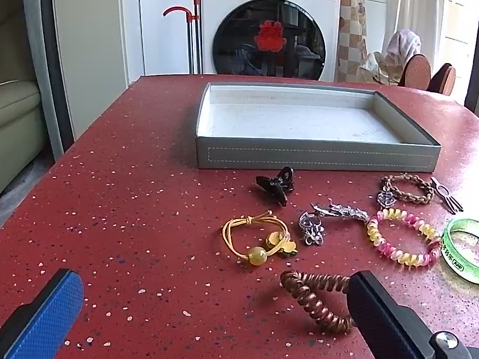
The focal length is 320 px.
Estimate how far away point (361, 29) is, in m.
1.258
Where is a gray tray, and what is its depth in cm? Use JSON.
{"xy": [251, 127], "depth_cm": 41.6}
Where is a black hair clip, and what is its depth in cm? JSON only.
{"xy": [279, 184], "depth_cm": 28.4}
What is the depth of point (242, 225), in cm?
26.0
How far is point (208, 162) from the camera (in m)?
0.331
